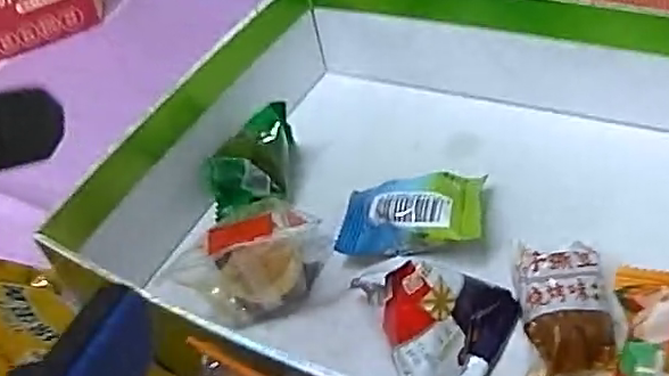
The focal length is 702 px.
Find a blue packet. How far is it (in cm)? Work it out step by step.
Pixel: (410, 212)
Edges: (339, 227), (484, 203)
Size in the image = sqrt((484 - 339)^2 + (227 - 203)^2) = 147 px
Actual size: about 6.2 cm
Distance from the camera = focal length * actual size / size in the image = 702 * 6.2 / 147 = 29.6 cm
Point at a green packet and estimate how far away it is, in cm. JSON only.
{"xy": [251, 158], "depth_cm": 31.0}
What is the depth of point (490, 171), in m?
0.334
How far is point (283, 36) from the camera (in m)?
0.368
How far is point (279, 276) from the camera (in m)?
0.263
